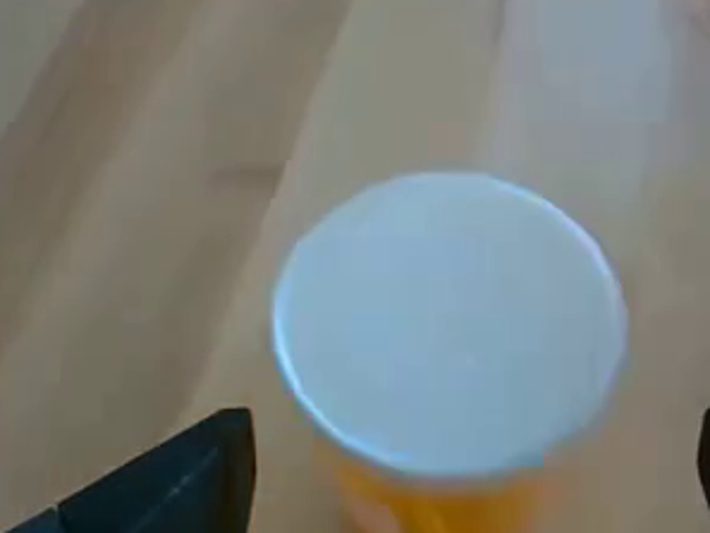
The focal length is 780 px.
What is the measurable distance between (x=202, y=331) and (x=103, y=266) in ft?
0.103

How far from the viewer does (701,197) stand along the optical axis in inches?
7.57

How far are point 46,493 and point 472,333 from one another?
0.342 feet

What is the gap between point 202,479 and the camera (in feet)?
0.276

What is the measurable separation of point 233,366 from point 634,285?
0.094 meters

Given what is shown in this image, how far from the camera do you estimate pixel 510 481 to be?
91 mm

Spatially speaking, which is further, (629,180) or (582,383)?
(629,180)

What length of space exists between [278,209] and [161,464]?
0.387 ft

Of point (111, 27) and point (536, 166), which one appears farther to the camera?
point (111, 27)

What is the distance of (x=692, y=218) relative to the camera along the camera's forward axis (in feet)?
0.618

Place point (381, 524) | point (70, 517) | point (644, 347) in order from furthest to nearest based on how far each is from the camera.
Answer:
point (644, 347), point (381, 524), point (70, 517)

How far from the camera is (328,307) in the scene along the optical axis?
0.103 meters

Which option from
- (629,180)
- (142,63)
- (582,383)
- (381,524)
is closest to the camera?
(582,383)

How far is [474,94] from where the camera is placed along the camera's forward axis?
8.60 inches

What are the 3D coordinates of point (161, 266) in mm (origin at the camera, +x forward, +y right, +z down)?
(190, -45, 0)

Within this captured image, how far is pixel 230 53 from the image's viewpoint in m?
0.234

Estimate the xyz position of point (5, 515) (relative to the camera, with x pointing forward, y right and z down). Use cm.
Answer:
(15.7, -6.9, 4.9)

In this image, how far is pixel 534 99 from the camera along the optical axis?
0.216 meters

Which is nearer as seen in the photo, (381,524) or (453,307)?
(453,307)

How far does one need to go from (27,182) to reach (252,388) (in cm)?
8.6

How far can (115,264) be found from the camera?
192mm

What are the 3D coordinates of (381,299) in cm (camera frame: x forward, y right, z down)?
(10.3, 0.4, 0.5)
